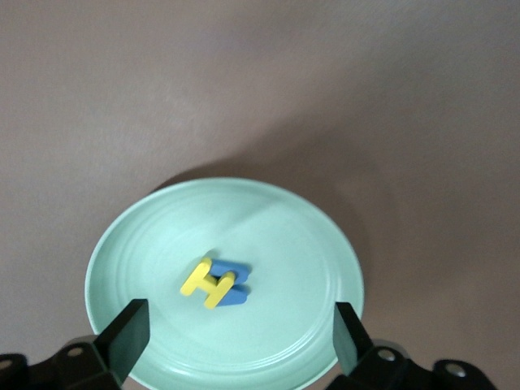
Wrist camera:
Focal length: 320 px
Is the mint plate located at <131, 243> within 0.05 m of the gripper's line of approach? Yes or no?
=> no
Project the fingertip-to-mint plate located at <131, 243> vector onto the approach axis: how long is it? Reply in plain English.
=> The mint plate located at <131, 243> lies ahead of the gripper tips, along the gripper axis, by 0.062 m.
